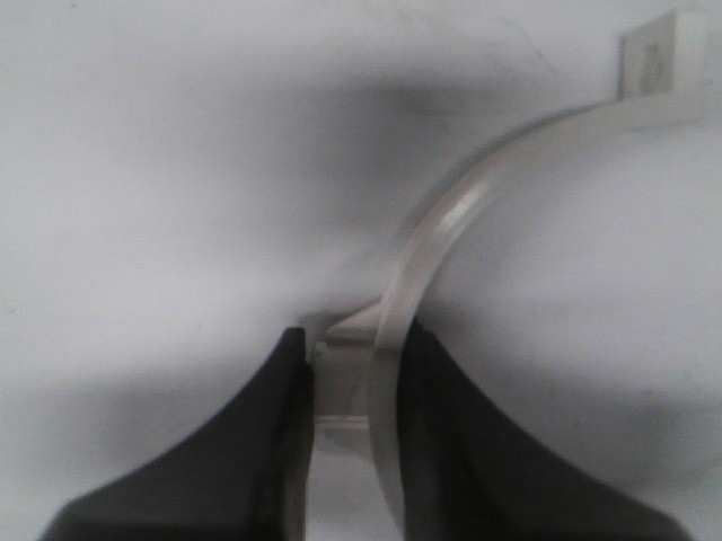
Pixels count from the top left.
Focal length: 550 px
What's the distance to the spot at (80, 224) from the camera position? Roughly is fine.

119 millimeters

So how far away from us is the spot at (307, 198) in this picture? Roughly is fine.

120 millimeters

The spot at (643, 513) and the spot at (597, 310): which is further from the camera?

the spot at (597, 310)

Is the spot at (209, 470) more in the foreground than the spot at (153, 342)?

yes

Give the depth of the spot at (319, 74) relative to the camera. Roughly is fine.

118 millimeters

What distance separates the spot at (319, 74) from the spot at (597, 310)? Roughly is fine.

81 millimeters

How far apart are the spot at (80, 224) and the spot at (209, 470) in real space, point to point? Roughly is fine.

73 millimeters

